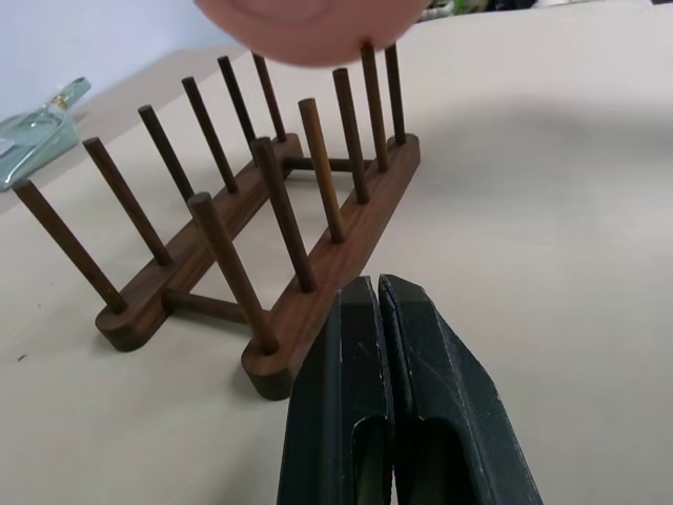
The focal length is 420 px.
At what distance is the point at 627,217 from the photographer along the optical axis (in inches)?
8.47

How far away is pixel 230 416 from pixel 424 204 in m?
0.164

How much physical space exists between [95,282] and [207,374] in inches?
2.85

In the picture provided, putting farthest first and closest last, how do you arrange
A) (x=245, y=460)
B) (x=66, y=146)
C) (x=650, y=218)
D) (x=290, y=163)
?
(x=66, y=146) → (x=290, y=163) → (x=650, y=218) → (x=245, y=460)

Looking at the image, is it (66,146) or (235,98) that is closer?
(235,98)

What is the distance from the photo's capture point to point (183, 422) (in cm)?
17.6

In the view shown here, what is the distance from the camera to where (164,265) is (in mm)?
238

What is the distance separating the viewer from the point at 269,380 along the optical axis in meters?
0.168

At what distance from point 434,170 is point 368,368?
0.242 metres

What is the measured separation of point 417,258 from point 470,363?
15.7cm

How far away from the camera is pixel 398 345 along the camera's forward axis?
0.070 m

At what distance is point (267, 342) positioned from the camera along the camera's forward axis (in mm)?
169

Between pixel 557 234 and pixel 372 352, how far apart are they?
18.5 cm

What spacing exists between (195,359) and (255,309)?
65mm

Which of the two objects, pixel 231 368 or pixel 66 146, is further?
pixel 66 146

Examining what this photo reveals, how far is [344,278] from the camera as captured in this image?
20.4cm

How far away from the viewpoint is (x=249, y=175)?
300mm

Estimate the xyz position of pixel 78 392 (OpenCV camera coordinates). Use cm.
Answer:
(-12.5, 6.7, 19.9)

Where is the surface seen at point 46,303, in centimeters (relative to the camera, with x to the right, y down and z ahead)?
(-18.2, 3.0, 25.9)

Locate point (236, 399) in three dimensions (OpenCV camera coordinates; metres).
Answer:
(-0.044, 0.062, 0.180)

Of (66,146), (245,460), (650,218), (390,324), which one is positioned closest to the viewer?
(390,324)

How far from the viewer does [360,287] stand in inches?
3.38

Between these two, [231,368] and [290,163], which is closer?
[231,368]
